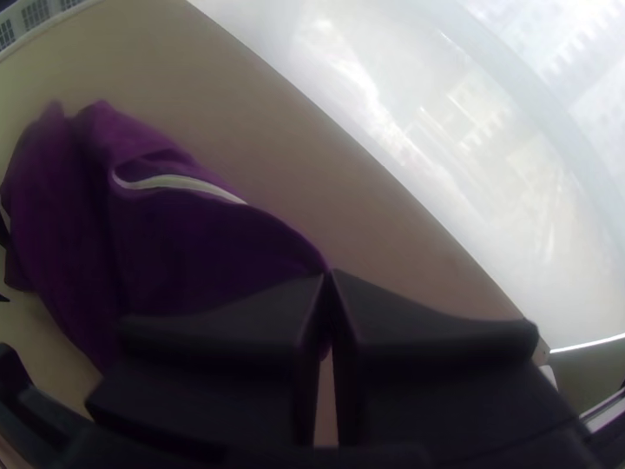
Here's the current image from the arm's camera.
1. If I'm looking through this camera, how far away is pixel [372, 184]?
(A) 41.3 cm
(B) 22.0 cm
A
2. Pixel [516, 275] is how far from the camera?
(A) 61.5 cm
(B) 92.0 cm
A
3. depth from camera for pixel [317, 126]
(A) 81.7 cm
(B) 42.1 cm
B
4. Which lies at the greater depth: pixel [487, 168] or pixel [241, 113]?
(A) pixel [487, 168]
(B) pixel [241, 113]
A
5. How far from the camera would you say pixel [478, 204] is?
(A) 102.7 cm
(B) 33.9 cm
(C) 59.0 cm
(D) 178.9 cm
C
